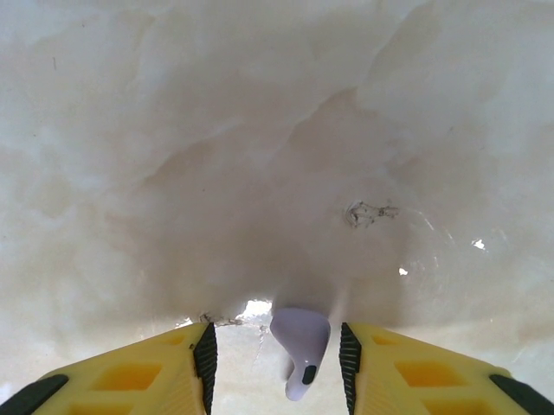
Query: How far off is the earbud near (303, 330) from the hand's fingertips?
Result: 0.7 cm.
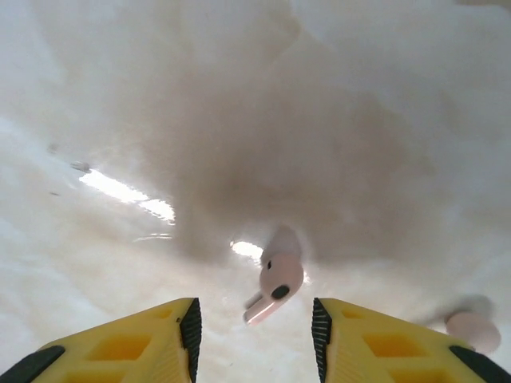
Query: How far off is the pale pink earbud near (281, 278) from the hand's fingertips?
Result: 1.3 cm.
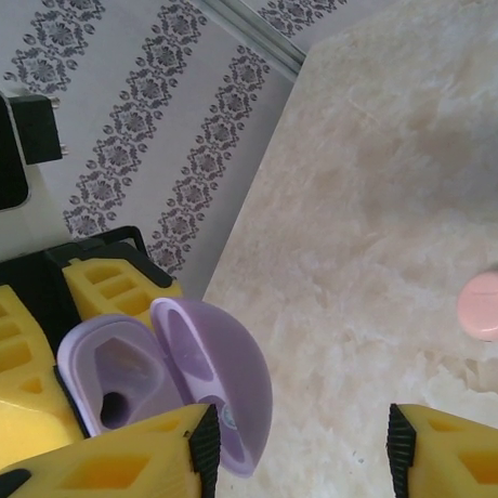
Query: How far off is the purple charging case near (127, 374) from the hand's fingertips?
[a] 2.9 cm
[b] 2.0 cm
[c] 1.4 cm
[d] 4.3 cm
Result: d
